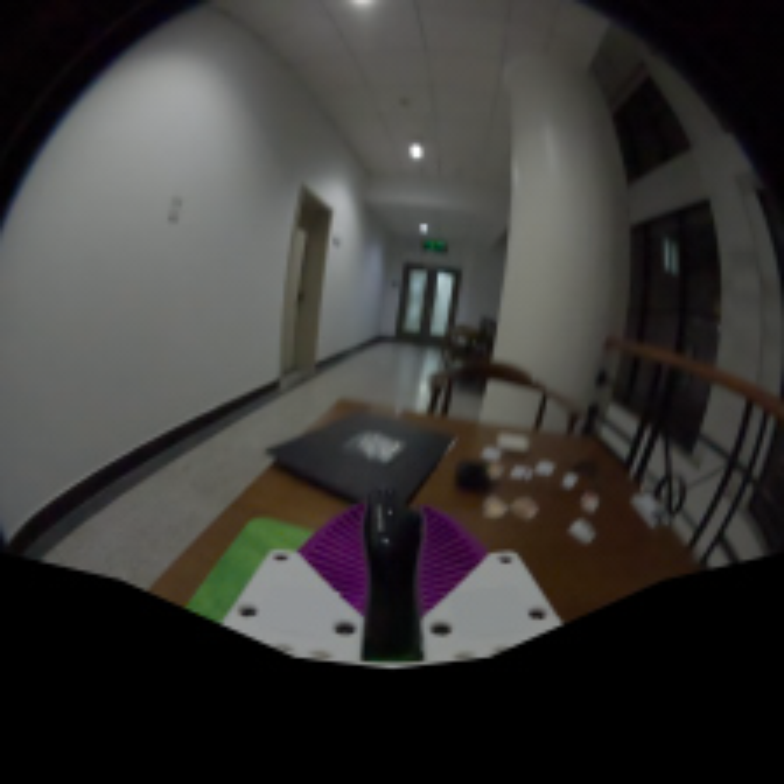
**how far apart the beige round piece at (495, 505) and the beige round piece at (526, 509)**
approx. 50 millimetres

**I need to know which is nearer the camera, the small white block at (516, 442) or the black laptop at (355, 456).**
the black laptop

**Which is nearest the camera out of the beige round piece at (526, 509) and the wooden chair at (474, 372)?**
the beige round piece

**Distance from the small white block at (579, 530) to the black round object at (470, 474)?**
approx. 192 millimetres

